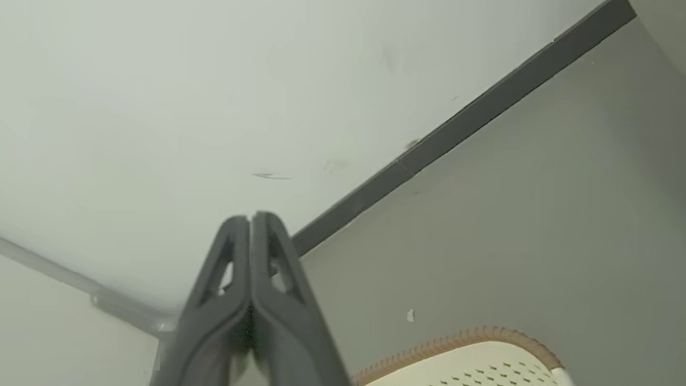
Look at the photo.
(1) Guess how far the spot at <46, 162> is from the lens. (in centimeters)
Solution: 72.9 centimeters
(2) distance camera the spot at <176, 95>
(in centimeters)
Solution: 68.0 centimeters
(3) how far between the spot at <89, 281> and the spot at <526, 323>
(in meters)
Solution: 0.759 meters
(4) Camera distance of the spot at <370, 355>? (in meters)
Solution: 0.703 meters
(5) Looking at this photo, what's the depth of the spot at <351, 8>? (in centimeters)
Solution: 63.4 centimeters
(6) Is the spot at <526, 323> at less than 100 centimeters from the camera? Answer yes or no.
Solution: Yes
